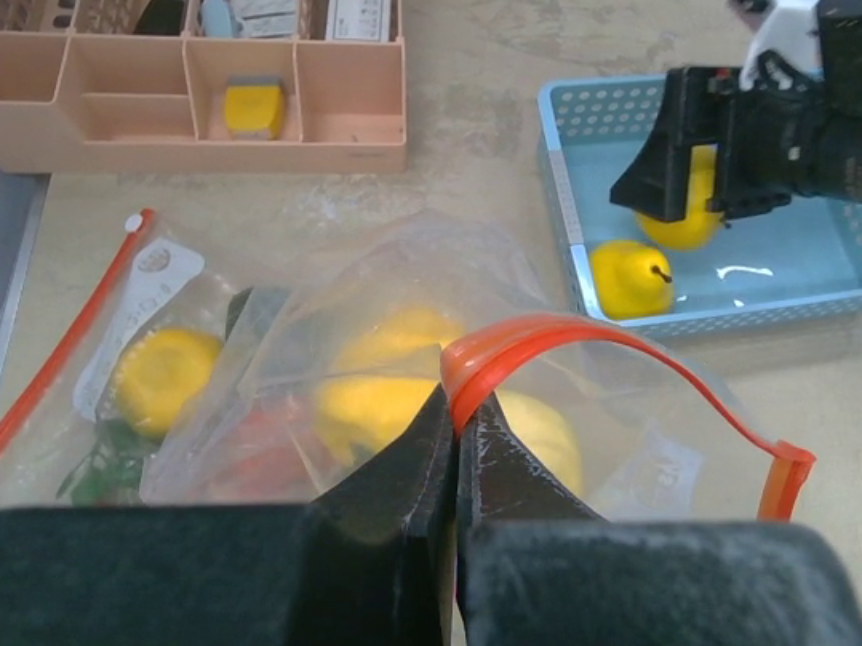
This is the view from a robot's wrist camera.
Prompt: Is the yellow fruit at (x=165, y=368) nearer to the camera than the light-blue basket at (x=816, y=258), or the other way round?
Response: the yellow fruit

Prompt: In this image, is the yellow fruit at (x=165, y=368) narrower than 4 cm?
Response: nope

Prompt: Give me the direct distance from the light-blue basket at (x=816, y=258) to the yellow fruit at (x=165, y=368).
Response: 52.9 cm

